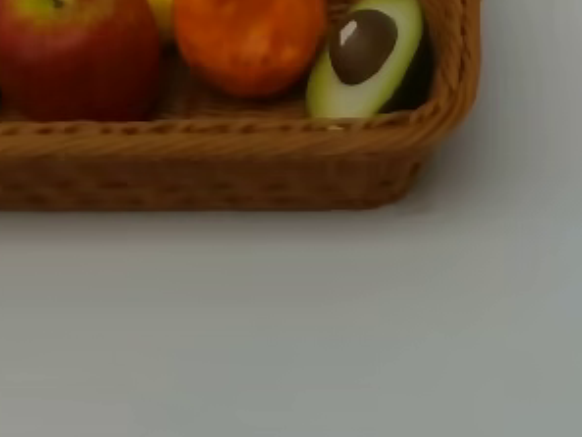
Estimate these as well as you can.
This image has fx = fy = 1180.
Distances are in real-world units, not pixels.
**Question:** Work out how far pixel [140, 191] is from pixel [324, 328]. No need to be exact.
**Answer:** 11 cm

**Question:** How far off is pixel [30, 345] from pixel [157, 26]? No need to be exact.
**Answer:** 17 cm

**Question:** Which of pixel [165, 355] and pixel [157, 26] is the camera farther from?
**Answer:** Pixel [157, 26]

